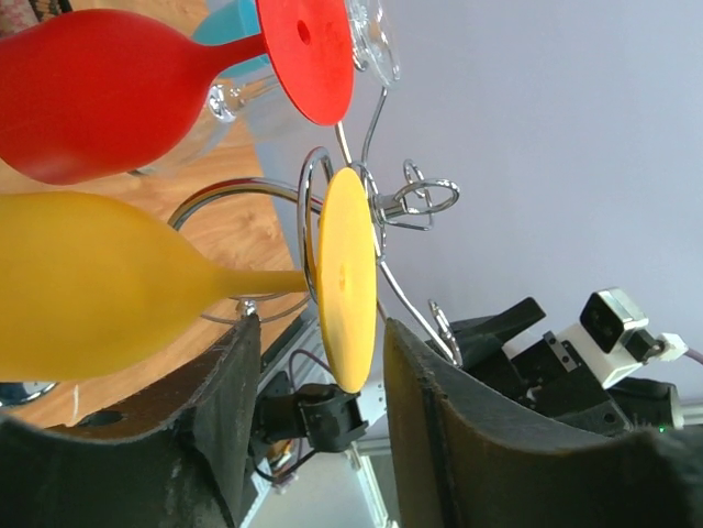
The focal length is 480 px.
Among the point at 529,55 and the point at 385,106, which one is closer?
the point at 529,55

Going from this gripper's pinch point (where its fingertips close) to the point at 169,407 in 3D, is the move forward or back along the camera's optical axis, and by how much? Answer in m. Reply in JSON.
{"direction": "back", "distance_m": 0.073}

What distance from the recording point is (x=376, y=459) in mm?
1061

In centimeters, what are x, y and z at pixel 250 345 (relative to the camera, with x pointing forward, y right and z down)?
(11.7, -2.5, 2.0)

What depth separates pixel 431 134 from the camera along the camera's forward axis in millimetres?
834

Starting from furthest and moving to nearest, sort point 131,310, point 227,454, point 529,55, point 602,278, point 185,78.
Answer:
point 602,278 > point 529,55 > point 185,78 > point 131,310 > point 227,454

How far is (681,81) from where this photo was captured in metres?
0.73

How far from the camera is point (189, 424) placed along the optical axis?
6.7cm

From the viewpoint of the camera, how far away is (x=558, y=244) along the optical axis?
0.83 m

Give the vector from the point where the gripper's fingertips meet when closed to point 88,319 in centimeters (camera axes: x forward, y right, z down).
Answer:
(1.0, -8.1, 0.0)

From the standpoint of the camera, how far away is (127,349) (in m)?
0.17

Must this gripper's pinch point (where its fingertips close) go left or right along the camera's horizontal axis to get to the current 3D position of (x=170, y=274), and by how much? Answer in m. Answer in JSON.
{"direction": "left", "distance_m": 0.055}

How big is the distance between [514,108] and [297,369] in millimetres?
571

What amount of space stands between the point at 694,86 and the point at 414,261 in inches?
19.62

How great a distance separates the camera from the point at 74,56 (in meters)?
0.20

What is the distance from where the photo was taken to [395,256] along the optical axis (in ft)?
2.96

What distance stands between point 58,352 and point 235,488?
103 mm

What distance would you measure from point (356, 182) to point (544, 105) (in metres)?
0.72

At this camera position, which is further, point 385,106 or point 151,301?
point 385,106

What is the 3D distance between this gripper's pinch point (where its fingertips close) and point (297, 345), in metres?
0.73

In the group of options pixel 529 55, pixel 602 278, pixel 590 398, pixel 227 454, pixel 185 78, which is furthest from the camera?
pixel 602 278

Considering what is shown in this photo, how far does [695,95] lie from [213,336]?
2.582 feet

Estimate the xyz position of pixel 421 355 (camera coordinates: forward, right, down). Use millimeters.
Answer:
(108, 16, 21)

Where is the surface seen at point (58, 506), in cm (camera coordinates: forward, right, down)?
(3.8, -2.4, 2.0)

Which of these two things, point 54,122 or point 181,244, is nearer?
point 181,244

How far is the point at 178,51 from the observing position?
0.20 meters

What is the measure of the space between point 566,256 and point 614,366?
0.47 metres
